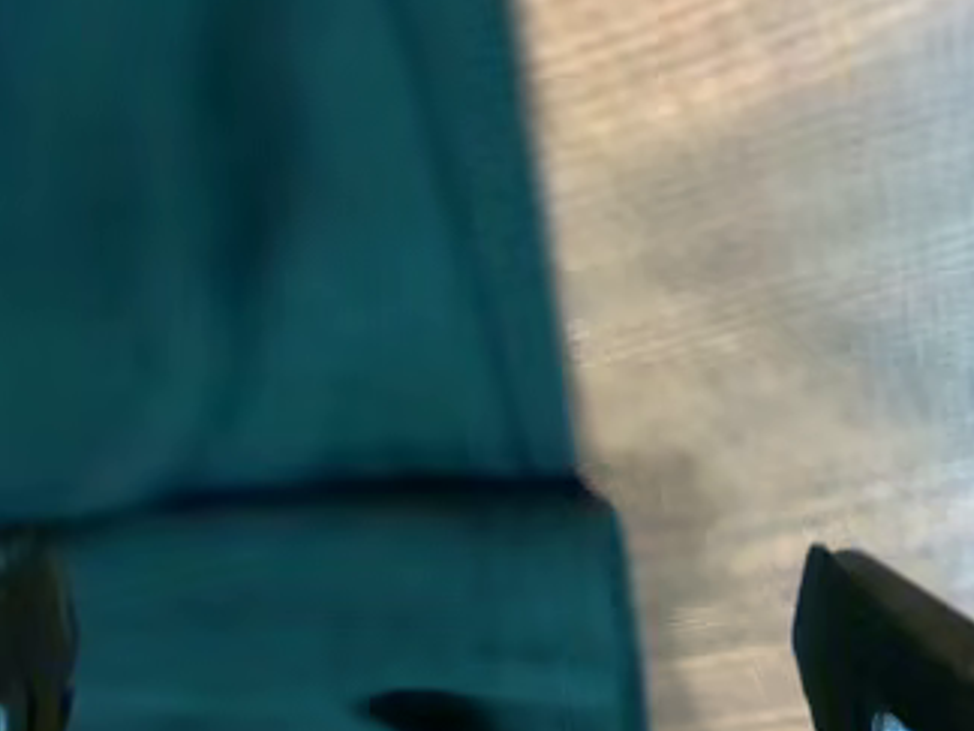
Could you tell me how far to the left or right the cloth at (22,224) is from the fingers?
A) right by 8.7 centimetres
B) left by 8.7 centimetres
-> B) left by 8.7 centimetres
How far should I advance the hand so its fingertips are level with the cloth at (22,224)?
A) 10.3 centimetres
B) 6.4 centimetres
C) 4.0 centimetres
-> A) 10.3 centimetres
